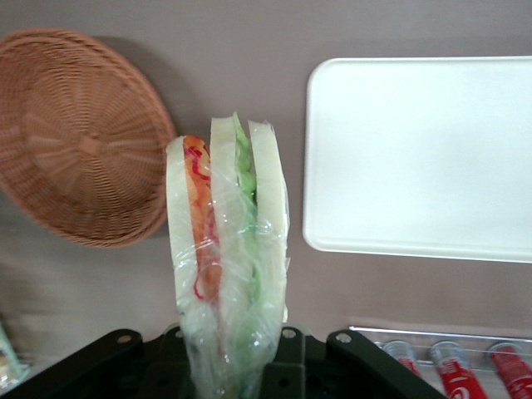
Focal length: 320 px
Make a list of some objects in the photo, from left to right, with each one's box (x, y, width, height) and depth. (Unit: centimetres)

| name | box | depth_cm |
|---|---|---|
| brown wicker basket | [0, 28, 175, 219] | 45.3 |
| white tray | [303, 57, 229, 205] | 41.7 |
| red soda can | [430, 341, 58, 58] | 51.2 |
| red soda can | [489, 342, 43, 57] | 49.6 |

